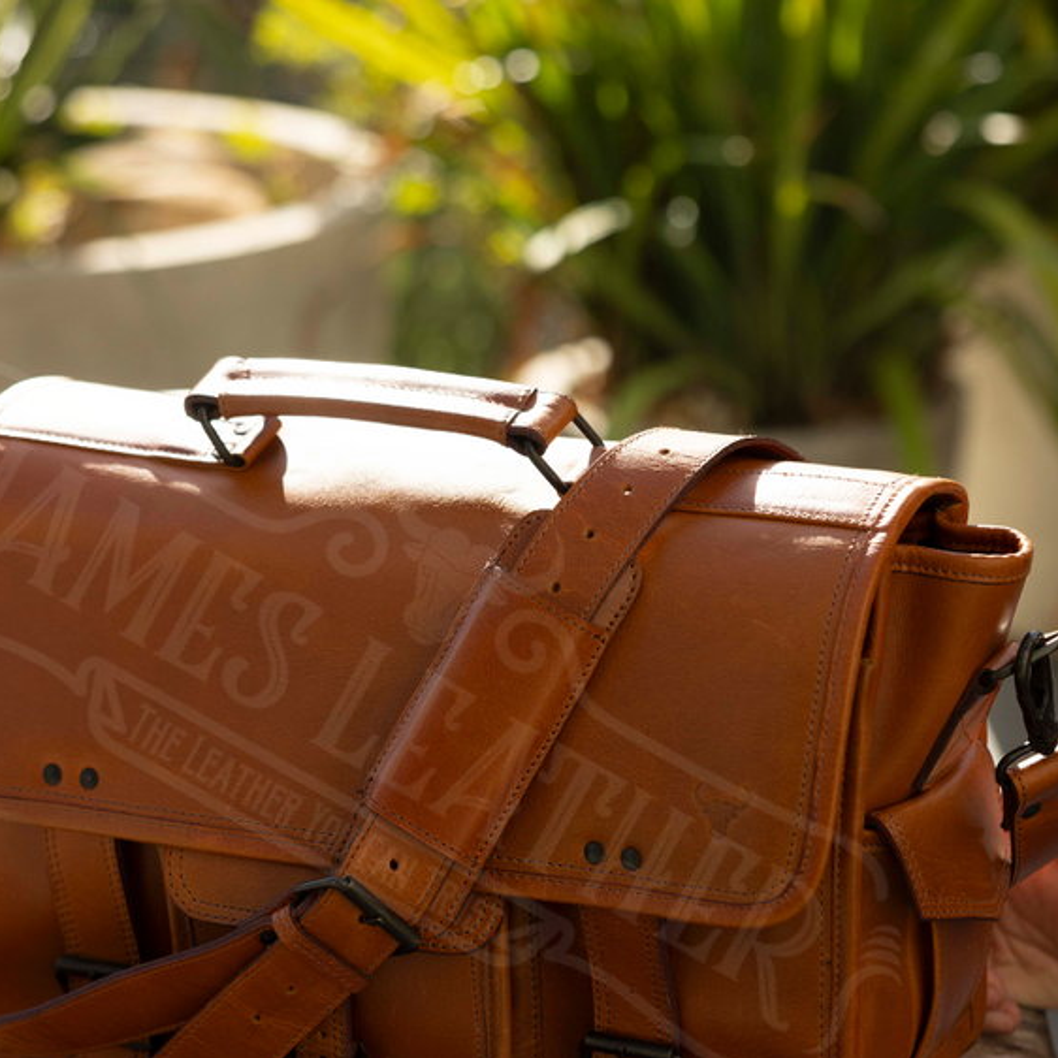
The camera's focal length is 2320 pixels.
The tan leather bag at [452, 784] is at a depth of 34.3 inches.
In real life, the leather carry handle at [386, 401] is about 6.4 inches long.
The camera sees the leather strap at [384, 846] at a depth of 34.5 inches.
The bag flap at [339, 622] sits 36.0 inches from the camera.
